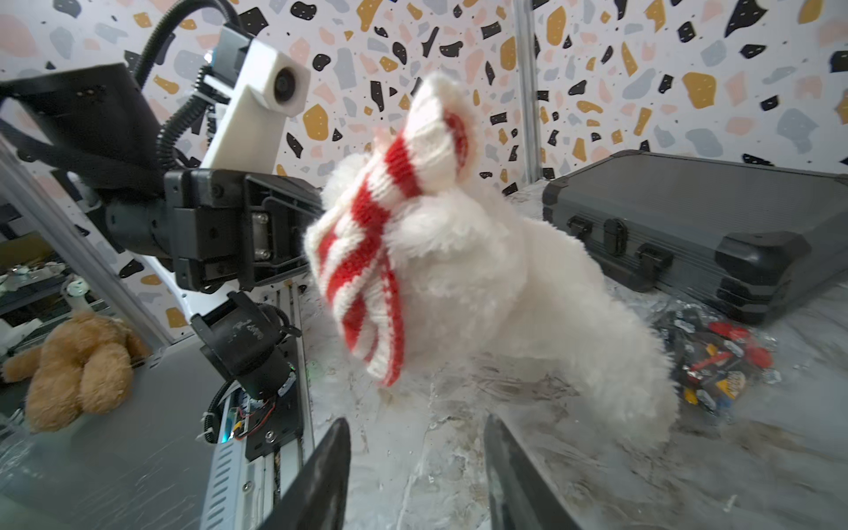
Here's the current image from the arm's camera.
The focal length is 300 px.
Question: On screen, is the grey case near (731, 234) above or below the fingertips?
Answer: above

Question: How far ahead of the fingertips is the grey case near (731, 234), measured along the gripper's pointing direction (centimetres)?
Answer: 23.1

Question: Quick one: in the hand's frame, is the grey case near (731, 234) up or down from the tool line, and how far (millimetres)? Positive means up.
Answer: -31

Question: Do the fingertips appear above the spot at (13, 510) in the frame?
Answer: yes

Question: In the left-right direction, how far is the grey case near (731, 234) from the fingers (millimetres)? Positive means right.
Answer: 340

